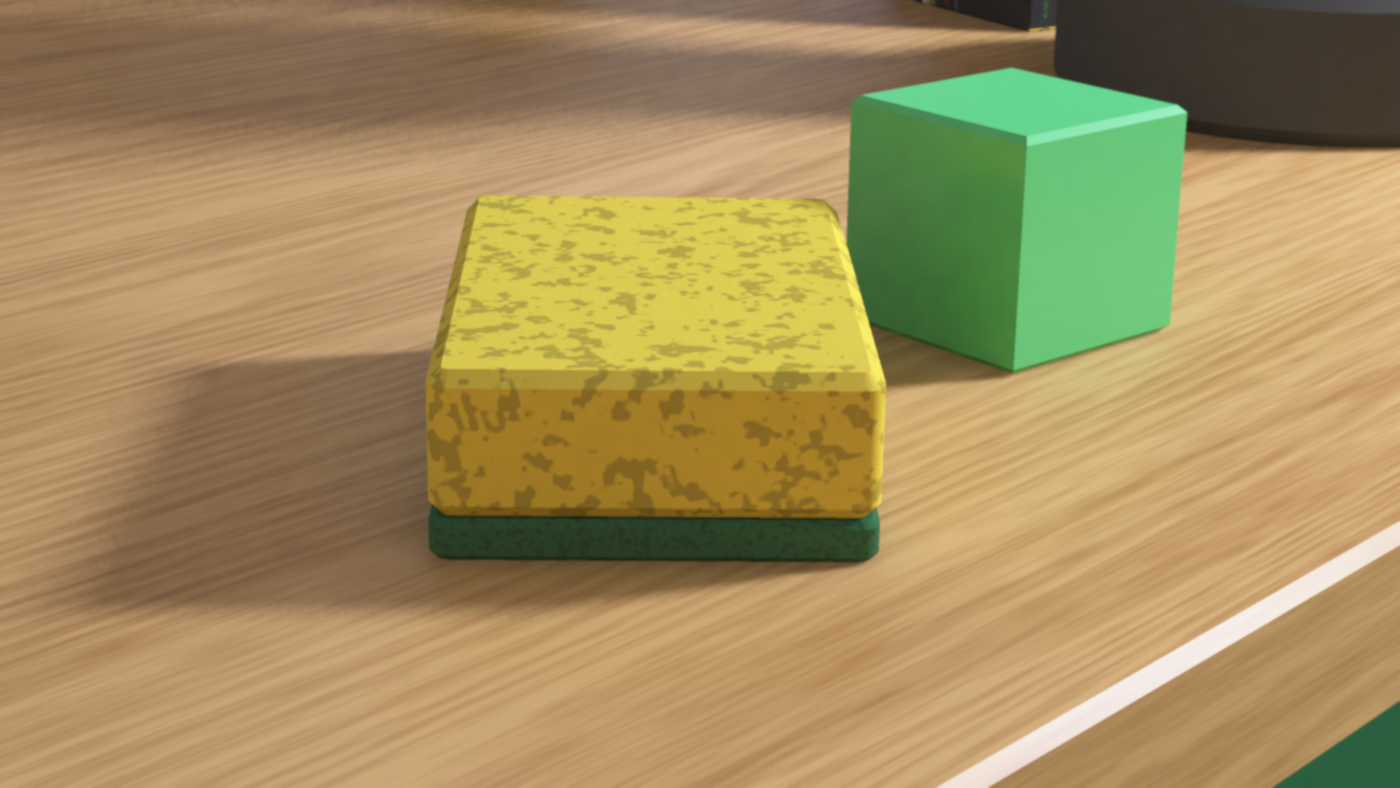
What depth would a depth sensor at the camera report for point column 318, row 713? Measure in mm.
~295 millimeters

How much distance separates the camera from the cube seen at column 1014, row 215? Measure in mm.
~407 millimeters

Looking at this photo, what's the depth of point column 917, row 200? Measure in mm.
~423 millimeters

So how far away from us is the sponge seen at column 654, row 385 in this picture? Measure in mm.
~331 millimeters

